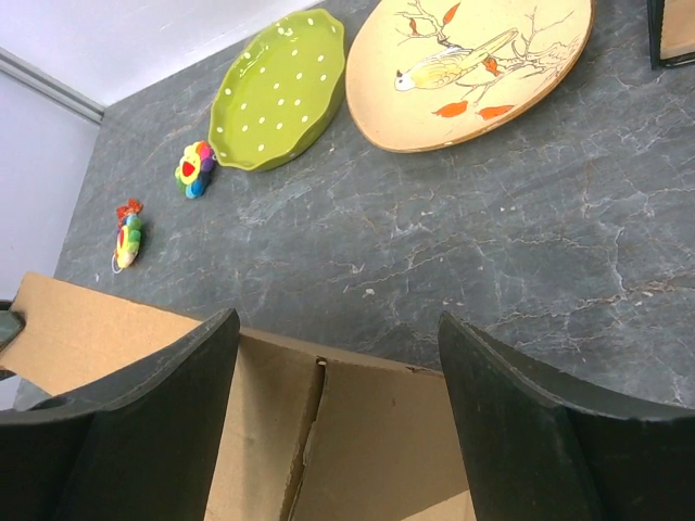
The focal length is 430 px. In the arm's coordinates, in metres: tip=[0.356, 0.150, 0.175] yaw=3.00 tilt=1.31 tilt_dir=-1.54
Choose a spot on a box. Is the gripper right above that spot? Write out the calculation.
Box: at (337, 434)
Where the gripper would land: (477, 373)
Offset right in the picture ≈ 0.001 m
Offset up in the picture ≈ -0.037 m
Picture right, in the arm's axes = (cos(yaw), sin(yaw)) = (cos(3.00), sin(3.00)) = (-0.990, 0.141)
Picture up, in the arm's axes = (-sin(yaw), cos(yaw)) = (-0.141, -0.990)
Move = offset right * picture right + offset up * picture up = 0.001 * (-0.990, 0.141) + (-0.037) * (-0.141, -0.990) = (0.004, 0.037) m
Goal = tip + move = (0.356, 0.150) + (0.004, 0.037) = (0.360, 0.187) m
Length of the move = sqrt(0.004^2 + 0.037^2) = 0.037 m
Lined up (within 0.02 m)? 0.037 >= 0.02, so no
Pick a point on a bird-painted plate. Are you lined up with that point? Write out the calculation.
Bird-painted plate: at (442, 71)
Where the gripper would land: (477, 373)
Offset right in the picture ≈ 0.009 m, ignoring height (the point only appears left of the landing spot because of the viewpoint)
Offset up in the picture ≈ 0.243 m
Picture right, in the arm's axes = (cos(yaw), sin(yaw)) = (cos(3.00), sin(3.00)) = (-0.990, 0.141)
Picture up, in the arm's axes = (-sin(yaw), cos(yaw)) = (-0.141, -0.990)
Move = offset right * picture right + offset up * picture up = 0.009 * (-0.990, 0.141) + 0.243 * (-0.141, -0.990) = (-0.043, -0.239) m
Goal = tip + move = (0.356, 0.150) + (-0.043, -0.239) = (0.313, -0.089) m
Length of the move = sqrt((-0.043)^2 + (-0.239)^2) = 0.243 m
Lined up (within 0.02 m)? 0.243 >= 0.02, so no
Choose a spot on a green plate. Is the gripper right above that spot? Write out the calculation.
Green plate: at (280, 92)
Where the gripper would land: (477, 373)
Offset right in the picture ≈ -0.170 m
Offset up in the picture ≈ 0.315 m
Picture right, in the arm's axes = (cos(yaw), sin(yaw)) = (cos(3.00), sin(3.00)) = (-0.990, 0.141)
Picture up, in the arm's axes = (-sin(yaw), cos(yaw)) = (-0.141, -0.990)
Move = offset right * picture right + offset up * picture up = -0.170 * (-0.990, 0.141) + 0.315 * (-0.141, -0.990) = (0.124, -0.336) m
Goal = tip + move = (0.356, 0.150) + (0.124, -0.336) = (0.480, -0.186) m
Length of the move = sqrt(0.124^2 + (-0.336)^2) = 0.358 m
Lined up (within 0.02 m)? 0.358 >= 0.02, so no
